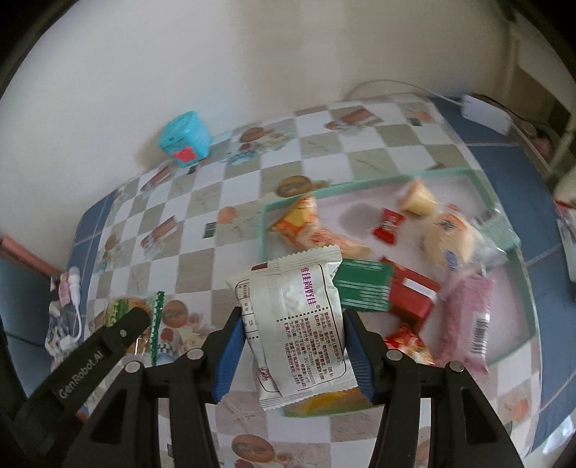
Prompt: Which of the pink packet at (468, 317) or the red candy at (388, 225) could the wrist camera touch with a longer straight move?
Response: The red candy.

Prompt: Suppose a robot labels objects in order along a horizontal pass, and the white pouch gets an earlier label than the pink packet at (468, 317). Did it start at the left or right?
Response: Left.

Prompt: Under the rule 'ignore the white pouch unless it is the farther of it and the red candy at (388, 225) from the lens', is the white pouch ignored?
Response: Yes.

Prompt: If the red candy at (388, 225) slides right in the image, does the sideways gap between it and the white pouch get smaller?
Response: No.

